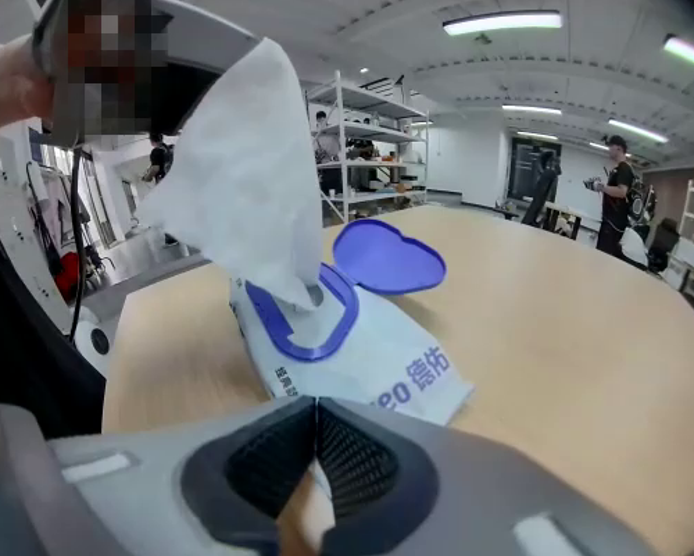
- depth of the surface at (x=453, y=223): 589 millimeters
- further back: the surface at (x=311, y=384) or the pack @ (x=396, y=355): The pack @ (x=396, y=355)
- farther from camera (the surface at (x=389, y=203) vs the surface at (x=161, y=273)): The surface at (x=389, y=203)
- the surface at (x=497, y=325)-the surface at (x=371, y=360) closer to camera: The surface at (x=371, y=360)
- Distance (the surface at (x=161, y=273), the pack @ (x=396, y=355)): 2645 millimeters
